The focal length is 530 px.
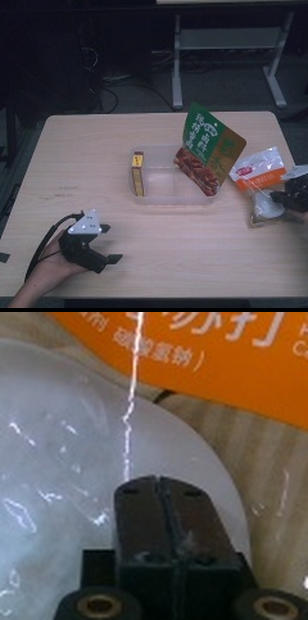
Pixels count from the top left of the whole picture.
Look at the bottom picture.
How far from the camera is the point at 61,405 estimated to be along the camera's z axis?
0.115 m

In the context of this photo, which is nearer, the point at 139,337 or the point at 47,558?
the point at 47,558

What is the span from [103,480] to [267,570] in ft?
0.131

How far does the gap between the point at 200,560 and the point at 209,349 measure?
86 mm

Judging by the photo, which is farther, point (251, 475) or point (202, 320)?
point (202, 320)

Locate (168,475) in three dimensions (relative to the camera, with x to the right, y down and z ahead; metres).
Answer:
(0.003, 0.002, 0.114)

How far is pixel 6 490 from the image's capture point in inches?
4.18

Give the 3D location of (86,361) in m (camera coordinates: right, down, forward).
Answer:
(-0.019, -0.028, 0.143)

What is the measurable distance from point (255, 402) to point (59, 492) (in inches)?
2.54

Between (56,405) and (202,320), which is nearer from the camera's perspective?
(56,405)

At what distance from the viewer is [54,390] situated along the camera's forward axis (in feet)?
0.379

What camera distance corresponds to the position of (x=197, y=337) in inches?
5.91

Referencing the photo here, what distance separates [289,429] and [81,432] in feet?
0.197

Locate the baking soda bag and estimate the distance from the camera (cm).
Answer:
(221,434), 13.9 cm

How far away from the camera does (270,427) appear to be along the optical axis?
0.145 metres

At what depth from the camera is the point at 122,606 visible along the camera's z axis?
7.0 cm

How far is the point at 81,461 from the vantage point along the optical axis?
0.112 meters

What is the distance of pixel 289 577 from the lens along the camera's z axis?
0.376 feet
